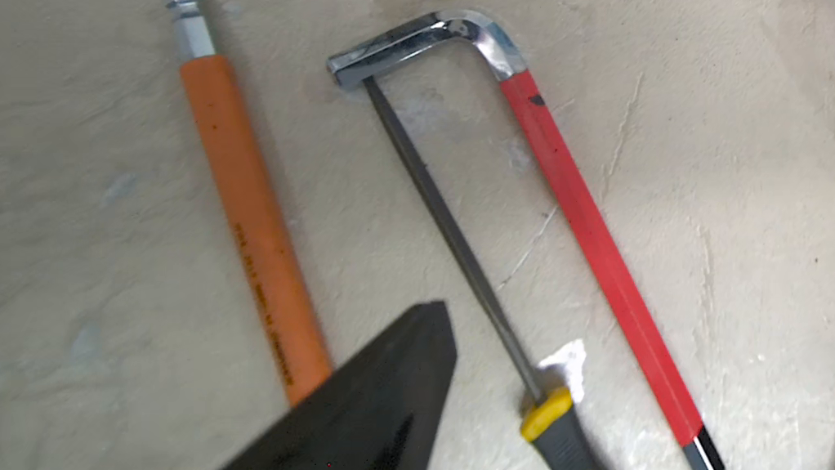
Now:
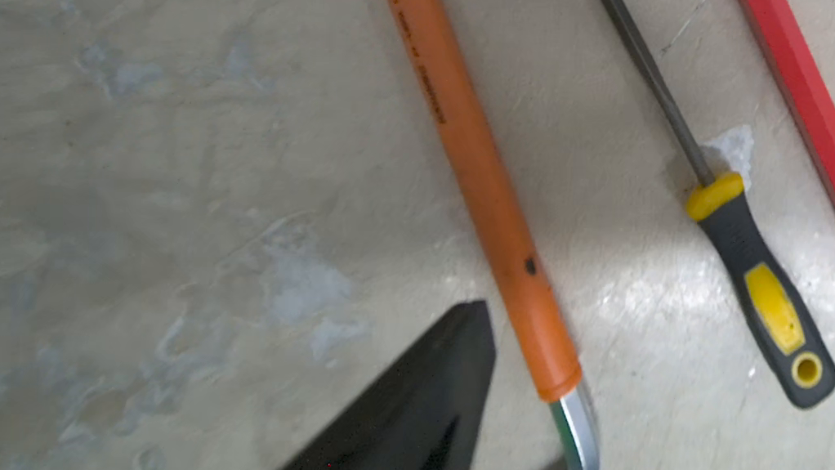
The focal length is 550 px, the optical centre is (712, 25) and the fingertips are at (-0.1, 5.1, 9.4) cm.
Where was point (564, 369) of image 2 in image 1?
out of view
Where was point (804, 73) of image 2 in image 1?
[622, 291]
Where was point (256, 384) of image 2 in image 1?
out of view
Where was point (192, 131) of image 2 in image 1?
[23, 425]
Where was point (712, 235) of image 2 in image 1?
[543, 453]
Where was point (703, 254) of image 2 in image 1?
out of view
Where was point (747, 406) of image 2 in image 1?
out of view
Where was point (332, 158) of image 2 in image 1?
[172, 432]
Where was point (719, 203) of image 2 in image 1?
[549, 422]
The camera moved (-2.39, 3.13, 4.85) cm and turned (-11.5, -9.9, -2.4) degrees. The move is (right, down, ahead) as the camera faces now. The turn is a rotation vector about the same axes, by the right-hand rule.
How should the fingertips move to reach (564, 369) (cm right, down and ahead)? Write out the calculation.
Match in image 1: out of view, so can't triangulate
Depth by eye ≈ 13.6 cm
Right of the camera ≈ -3.7 cm
Down from the camera ≈ 8.0 cm
Offset = (right, down, depth) − fingertips = (-3.7, 8.0, 13.6) − (-0.1, 5.1, 9.4) = (-3.6, 2.9, 4.2) cm
Would the fingertips close on that exact spot? no
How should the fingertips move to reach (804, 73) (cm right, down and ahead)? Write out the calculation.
Match in image 1: (622, 291)
Lens distortion: small
Without the rotation = (622, 291) rotated by (11.5, 9.9, 2.4) degrees = (713, 161)
Disparity in x = 713 − 804 = -91 px
Pixels from centre = 713 − 712 = 1 px
Depth = (focal length × move right − pixels from centre × move ahead) ÷ disparity = (550 × (-2.39) − 1 × 4.85) ÷ (-91) = (-1314.5 − 4.85) ÷ (-91) = -1319.35 ÷ (-91) = 14.5 cm
Right of the camera = (x − centre x) × depth ÷ focal length = (804 − 712) × 14.5 ÷ 550 = 2.4 cm
Down from the camera = (y − centre y) × depth ÷ focal length = (73 − 25) × 14.5 ÷ 550 = 1.3 cm
Offset = (right, down, depth) − fingertips = (2.4, 1.3, 14.5) − (-0.1, 5.1, 9.4) = (2.5, -3.8, 5.1) cm
Would the fingertips close on that exact spot? no
